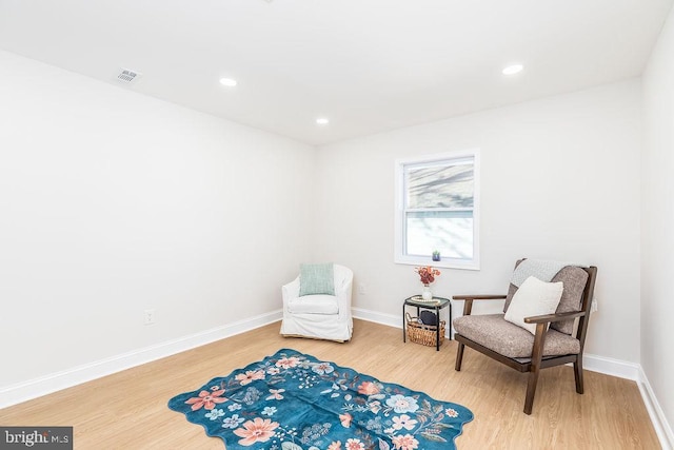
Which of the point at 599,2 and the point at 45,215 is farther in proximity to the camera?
the point at 45,215

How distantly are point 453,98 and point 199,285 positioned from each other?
3223 millimetres

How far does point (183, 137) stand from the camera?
337 cm

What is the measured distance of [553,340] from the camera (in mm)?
2365

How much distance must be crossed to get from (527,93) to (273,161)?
9.63ft

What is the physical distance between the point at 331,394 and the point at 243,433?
69cm

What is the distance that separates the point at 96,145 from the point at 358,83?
7.52 ft

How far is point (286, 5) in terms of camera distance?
5.99 feet

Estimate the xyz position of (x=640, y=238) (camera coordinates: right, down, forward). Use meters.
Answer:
(2.48, 0.11, 2.66)

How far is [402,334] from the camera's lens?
12.5 feet

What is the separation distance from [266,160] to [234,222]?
0.94 metres

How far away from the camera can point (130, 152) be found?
116 inches

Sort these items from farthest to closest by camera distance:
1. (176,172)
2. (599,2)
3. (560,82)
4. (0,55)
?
(176,172)
(560,82)
(0,55)
(599,2)

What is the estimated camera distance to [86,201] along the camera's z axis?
270 centimetres

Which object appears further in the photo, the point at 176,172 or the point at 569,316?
the point at 176,172

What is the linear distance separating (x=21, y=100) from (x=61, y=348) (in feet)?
6.22

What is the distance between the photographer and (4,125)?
7.60ft

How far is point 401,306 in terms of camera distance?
4.09m

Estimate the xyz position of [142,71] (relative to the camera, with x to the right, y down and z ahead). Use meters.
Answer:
(-1.56, -1.23, 2.60)

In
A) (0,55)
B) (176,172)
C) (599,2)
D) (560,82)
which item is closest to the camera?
(599,2)

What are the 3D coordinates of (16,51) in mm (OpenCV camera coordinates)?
(-2280, -1235, 2311)

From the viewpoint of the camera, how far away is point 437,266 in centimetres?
380

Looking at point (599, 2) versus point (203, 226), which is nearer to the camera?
point (599, 2)
